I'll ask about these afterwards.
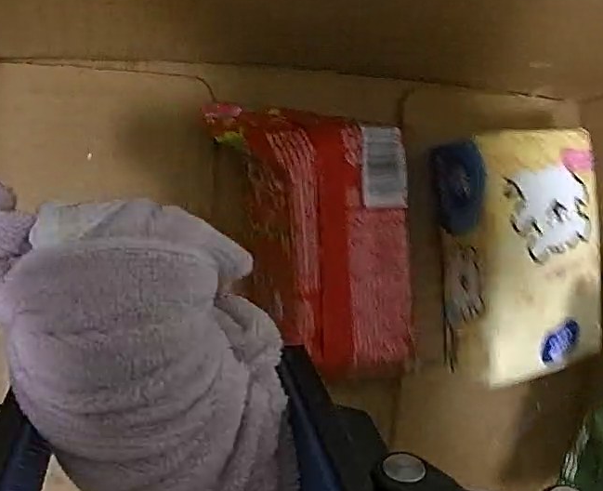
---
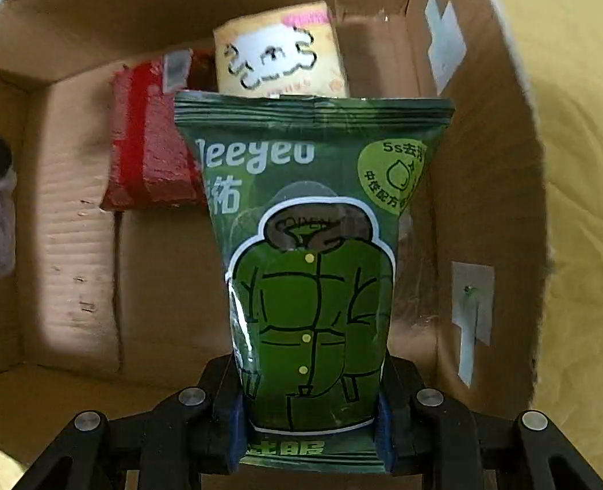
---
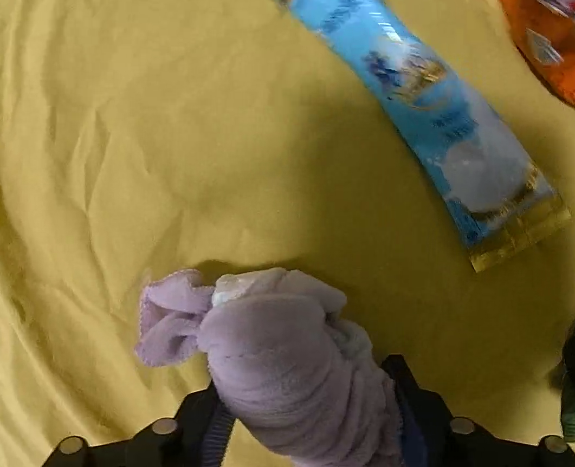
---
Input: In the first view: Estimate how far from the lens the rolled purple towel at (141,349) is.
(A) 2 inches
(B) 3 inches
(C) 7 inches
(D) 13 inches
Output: (B)
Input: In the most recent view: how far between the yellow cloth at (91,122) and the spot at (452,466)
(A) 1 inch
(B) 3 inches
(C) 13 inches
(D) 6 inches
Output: (D)
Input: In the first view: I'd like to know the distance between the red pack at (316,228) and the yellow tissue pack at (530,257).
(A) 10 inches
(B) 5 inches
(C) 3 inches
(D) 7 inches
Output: (C)
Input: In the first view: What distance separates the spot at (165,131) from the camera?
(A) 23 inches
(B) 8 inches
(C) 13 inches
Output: (B)
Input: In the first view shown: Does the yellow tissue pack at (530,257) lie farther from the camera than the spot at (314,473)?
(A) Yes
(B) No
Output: (A)
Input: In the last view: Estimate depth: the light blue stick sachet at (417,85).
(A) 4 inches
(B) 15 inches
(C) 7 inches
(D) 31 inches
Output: (A)
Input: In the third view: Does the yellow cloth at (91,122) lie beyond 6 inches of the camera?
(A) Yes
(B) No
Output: (B)
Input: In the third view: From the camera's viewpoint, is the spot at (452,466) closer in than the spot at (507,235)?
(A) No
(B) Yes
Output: (B)
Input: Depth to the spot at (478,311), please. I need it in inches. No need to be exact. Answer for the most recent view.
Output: 4 inches.
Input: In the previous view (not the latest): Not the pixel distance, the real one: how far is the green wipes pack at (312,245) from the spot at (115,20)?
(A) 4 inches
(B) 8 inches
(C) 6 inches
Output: (B)
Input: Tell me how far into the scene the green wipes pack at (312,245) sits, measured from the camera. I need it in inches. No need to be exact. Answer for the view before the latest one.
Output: 3 inches.
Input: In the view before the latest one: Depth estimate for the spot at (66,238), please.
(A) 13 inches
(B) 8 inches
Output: (B)
